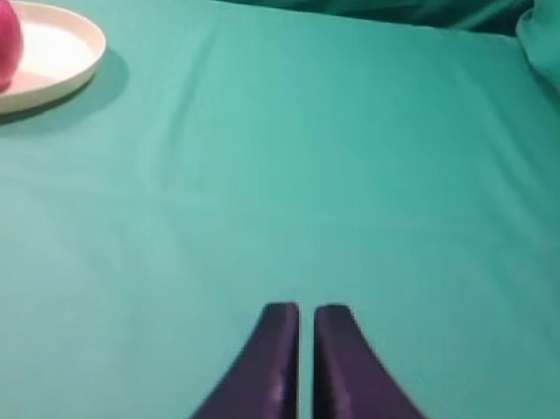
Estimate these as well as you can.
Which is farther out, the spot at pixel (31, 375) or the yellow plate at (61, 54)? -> The yellow plate at (61, 54)
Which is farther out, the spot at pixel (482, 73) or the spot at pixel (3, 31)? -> The spot at pixel (482, 73)
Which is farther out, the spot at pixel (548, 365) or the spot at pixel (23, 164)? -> The spot at pixel (23, 164)
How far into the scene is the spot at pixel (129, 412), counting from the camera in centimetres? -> 31.8 centimetres
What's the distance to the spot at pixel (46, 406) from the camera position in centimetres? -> 31.7 centimetres
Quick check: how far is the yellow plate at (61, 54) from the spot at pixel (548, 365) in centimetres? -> 41.1 centimetres
